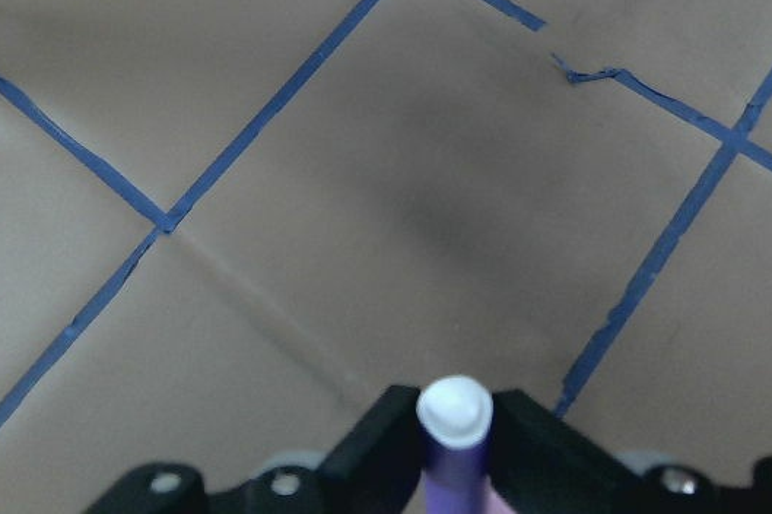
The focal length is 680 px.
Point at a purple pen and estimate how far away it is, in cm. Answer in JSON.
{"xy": [456, 405], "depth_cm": 14.1}
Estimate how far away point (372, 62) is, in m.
0.43
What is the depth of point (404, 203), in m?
0.40
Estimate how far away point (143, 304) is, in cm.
38.9
